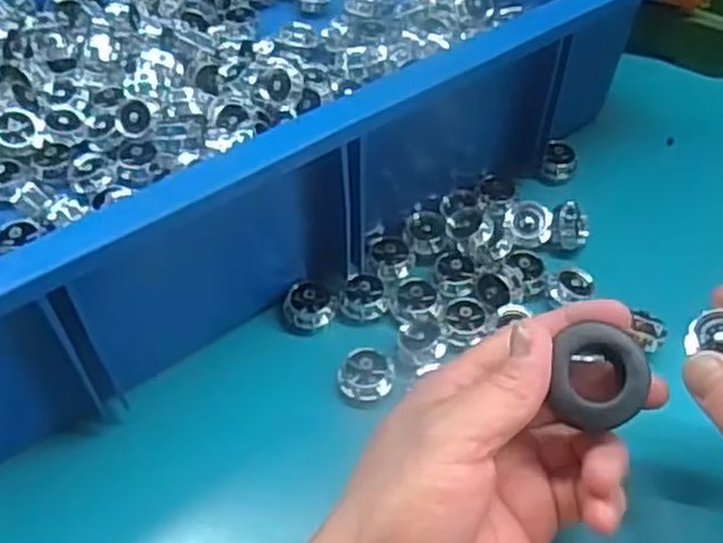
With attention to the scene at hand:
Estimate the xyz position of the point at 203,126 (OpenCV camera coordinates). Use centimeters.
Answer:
(-8.3, -7.7, 43.4)

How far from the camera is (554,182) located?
459 millimetres

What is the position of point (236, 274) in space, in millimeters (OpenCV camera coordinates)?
(-55, 1, 361)

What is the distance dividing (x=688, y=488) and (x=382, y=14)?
348mm

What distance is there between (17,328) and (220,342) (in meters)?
0.107

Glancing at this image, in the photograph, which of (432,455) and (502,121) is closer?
(432,455)

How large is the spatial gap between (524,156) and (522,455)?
20.2 centimetres

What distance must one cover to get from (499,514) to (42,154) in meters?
0.305

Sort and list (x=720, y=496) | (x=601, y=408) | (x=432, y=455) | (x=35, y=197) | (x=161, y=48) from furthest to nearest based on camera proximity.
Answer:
(x=161, y=48), (x=35, y=197), (x=720, y=496), (x=601, y=408), (x=432, y=455)

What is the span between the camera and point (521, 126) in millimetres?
431

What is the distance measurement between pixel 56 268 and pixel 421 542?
0.147 m

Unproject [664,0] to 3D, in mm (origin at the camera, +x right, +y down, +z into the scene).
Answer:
(200, -179, 515)

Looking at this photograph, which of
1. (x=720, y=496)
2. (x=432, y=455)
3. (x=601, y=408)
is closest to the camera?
(x=432, y=455)

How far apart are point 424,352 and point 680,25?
31.6 centimetres

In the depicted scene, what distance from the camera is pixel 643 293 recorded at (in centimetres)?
45.5

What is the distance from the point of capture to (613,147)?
0.486 metres

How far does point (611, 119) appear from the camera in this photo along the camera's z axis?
0.495m

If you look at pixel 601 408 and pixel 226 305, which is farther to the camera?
pixel 226 305

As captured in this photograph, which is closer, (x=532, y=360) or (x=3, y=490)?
(x=532, y=360)

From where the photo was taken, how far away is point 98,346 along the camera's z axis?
320mm

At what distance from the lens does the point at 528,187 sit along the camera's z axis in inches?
17.87

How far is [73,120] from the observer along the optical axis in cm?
45.7

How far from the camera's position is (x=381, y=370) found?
0.362 meters
